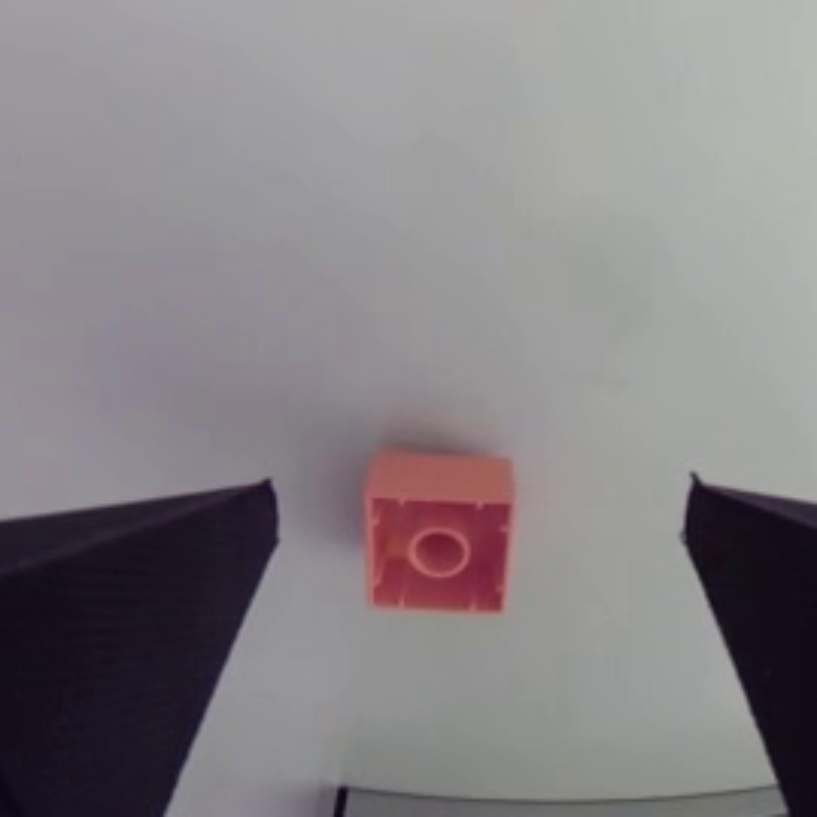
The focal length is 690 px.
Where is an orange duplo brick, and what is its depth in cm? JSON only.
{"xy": [435, 493], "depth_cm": 14.1}
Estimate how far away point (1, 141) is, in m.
0.14
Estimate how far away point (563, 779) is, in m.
0.19
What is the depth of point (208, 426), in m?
0.16
